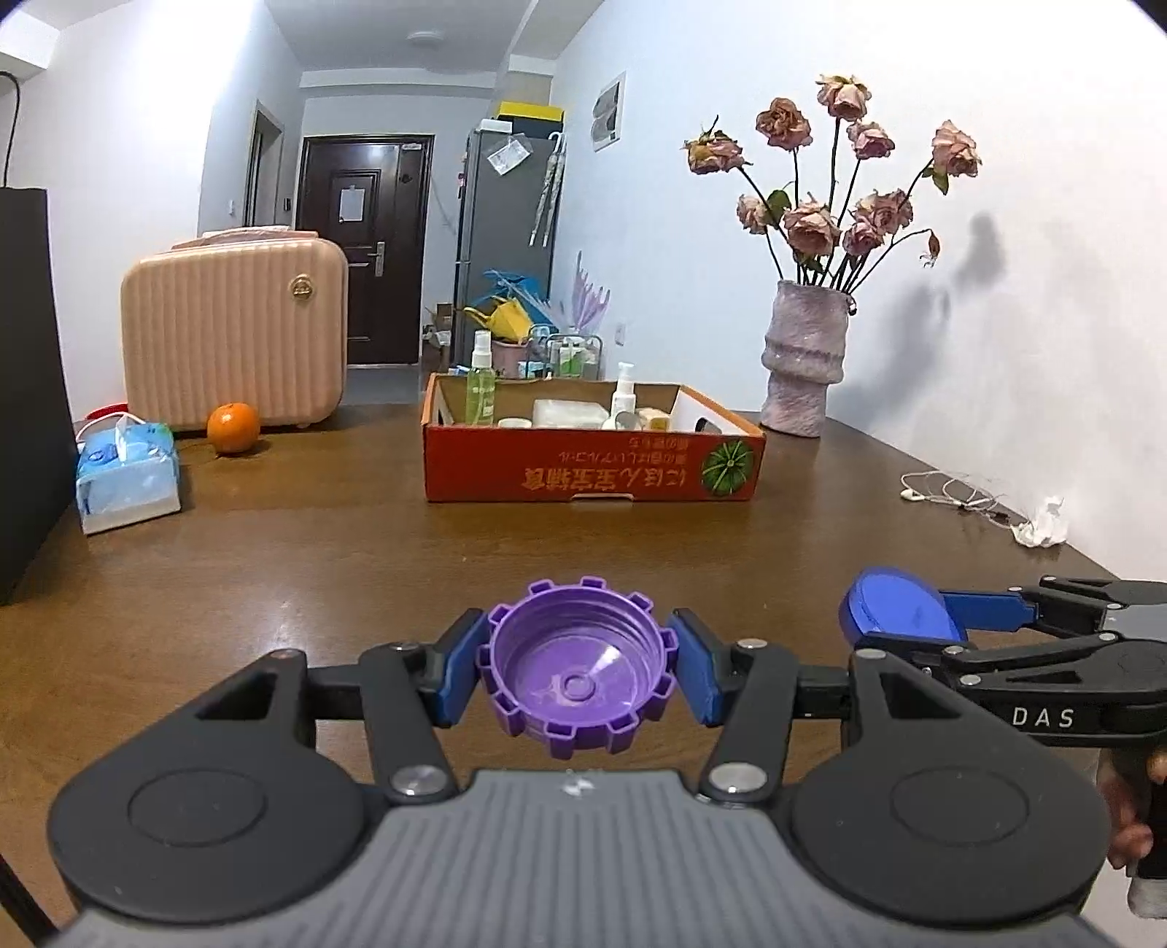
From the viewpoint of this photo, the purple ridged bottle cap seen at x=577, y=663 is 13.7 cm away.
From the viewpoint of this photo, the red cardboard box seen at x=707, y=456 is 50.2 cm away.
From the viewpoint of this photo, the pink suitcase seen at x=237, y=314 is 52.1 cm away.
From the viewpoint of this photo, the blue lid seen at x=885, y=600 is 20.9 cm away.
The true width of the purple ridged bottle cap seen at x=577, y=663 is 4.6 cm.
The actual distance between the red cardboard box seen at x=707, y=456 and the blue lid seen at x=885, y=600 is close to 30.4 cm.
